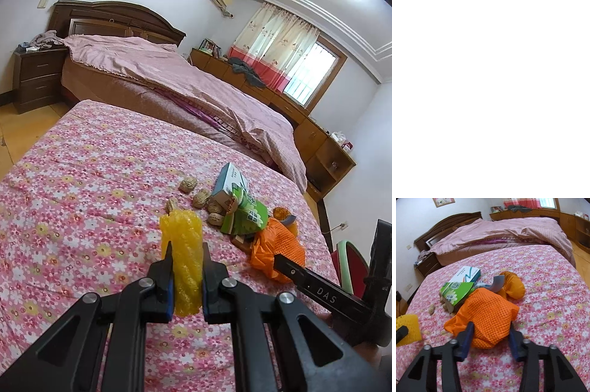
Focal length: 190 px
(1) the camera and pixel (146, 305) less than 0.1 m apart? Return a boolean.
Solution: true
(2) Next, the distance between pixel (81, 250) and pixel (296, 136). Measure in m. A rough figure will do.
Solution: about 3.1 m
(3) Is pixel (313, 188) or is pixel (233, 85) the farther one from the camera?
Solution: pixel (233, 85)
